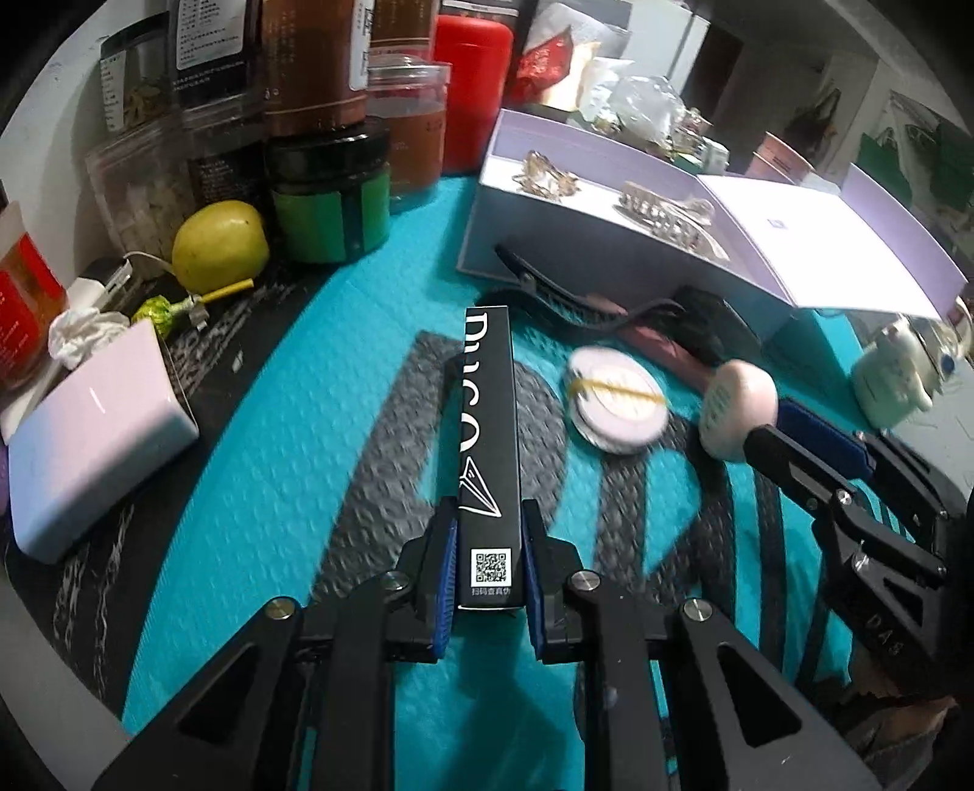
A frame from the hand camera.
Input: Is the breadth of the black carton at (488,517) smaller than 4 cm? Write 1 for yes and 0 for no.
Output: 1
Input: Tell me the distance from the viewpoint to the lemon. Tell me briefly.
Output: The camera is separated from the lemon by 13.9 cm.
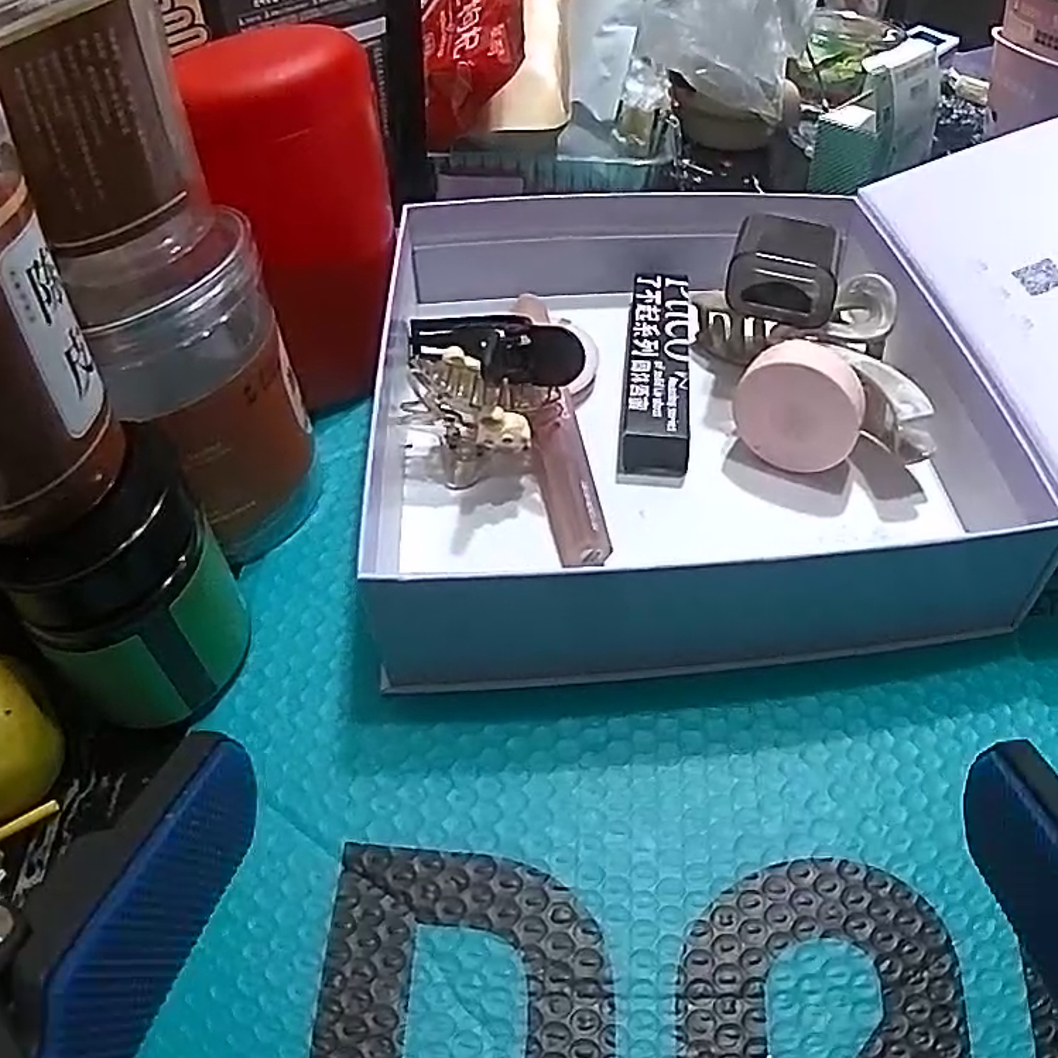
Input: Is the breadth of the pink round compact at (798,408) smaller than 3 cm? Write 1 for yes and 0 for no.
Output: 0
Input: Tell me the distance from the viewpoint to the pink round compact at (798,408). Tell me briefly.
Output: The camera is separated from the pink round compact at (798,408) by 31.8 cm.
